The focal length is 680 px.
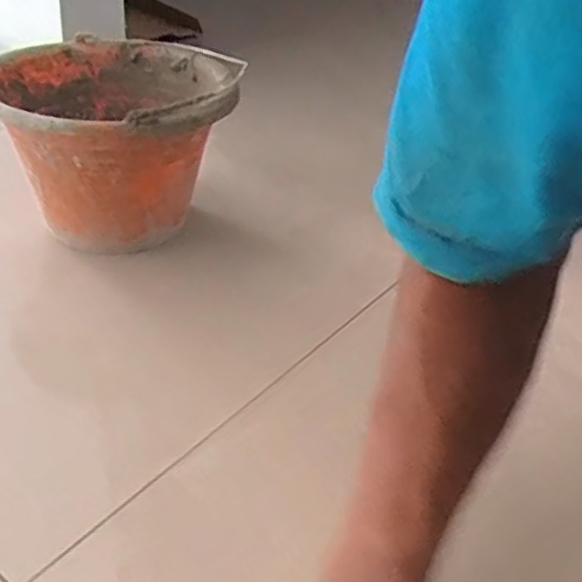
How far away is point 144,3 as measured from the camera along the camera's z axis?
125.5cm

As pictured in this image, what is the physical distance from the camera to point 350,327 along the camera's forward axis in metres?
0.629

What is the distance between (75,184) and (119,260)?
124 mm

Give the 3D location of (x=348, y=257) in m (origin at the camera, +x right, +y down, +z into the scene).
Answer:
(0.072, -0.043, 0.862)

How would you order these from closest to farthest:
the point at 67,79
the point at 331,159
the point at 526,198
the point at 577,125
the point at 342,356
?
the point at 577,125 < the point at 526,198 < the point at 342,356 < the point at 67,79 < the point at 331,159

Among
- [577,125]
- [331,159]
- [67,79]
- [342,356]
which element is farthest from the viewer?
[331,159]

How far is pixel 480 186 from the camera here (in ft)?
0.946

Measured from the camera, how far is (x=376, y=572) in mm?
348

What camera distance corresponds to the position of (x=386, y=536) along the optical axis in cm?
35.5

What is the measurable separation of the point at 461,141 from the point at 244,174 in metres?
0.490

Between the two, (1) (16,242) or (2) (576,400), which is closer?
(2) (576,400)

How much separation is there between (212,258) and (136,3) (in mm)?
684

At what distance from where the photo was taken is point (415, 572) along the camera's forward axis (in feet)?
1.163

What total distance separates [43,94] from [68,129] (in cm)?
20.5

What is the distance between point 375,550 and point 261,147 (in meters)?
0.501

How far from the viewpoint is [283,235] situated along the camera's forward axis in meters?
0.818

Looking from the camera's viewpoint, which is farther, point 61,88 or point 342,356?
point 61,88

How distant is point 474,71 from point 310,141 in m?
0.549

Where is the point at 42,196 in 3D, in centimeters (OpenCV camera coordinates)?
(-22.5, -8.6, 61.0)

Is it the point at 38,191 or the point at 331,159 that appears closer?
the point at 38,191

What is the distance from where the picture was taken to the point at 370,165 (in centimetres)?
84.3

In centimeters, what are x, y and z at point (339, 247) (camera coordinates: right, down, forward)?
(6.0, -5.4, 85.2)

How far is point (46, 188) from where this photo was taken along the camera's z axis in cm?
60.3
